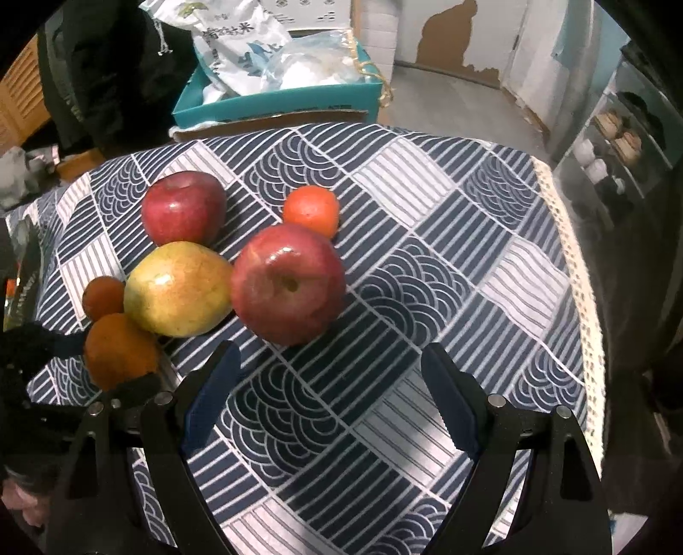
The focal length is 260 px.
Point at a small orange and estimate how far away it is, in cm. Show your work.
Location: (311, 207)
Edge pixels: (286, 198), (338, 218)
Apparent size = √((338 − 286)² + (218 − 198)²) = 56 px
Actual size ≈ 4.1 cm
Distance = focal length × actual size ÷ apparent size = 260 × 4.1 ÷ 56 = 19.0 cm
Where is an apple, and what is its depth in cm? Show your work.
Location: (288, 274)
Edge pixels: (251, 329), (326, 239)
Apparent size = √((326 − 251)² + (329 − 239)²) = 117 px
Actual size ≈ 6.8 cm
Distance = focal length × actual size ÷ apparent size = 260 × 6.8 ÷ 117 = 15.1 cm
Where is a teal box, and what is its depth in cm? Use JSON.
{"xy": [357, 95], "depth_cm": 34.6}
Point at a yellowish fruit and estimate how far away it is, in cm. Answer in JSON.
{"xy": [176, 293], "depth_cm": 13.5}
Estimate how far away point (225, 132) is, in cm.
37.4
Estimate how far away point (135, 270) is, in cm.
13.7
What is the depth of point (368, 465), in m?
0.141
